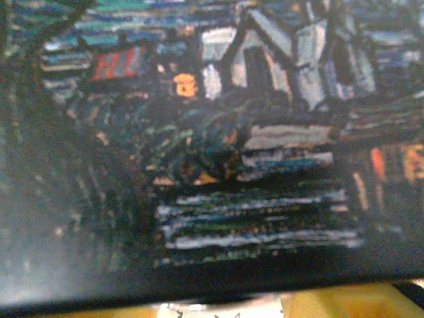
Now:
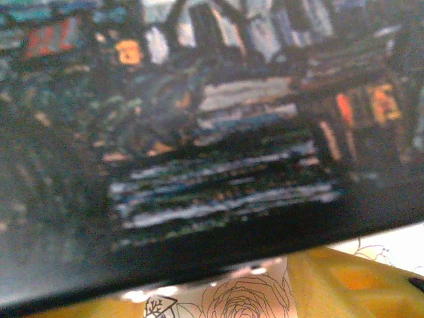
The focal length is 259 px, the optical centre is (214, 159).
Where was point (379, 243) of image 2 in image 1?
out of view
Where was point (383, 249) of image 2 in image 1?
out of view
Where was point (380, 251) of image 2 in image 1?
out of view
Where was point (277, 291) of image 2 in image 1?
out of view
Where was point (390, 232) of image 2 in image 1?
out of view
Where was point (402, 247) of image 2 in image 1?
out of view
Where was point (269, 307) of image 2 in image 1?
out of view
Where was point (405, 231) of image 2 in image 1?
out of view
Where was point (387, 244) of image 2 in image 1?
out of view
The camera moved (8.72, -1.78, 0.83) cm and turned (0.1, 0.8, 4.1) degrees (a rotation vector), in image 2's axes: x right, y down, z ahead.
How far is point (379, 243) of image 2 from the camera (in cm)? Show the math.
Match in image 1: out of view, so can't triangulate
Depth ≈ 10.9 cm
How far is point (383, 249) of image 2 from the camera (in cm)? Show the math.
Match in image 1: out of view, so can't triangulate
Depth ≈ 10.8 cm
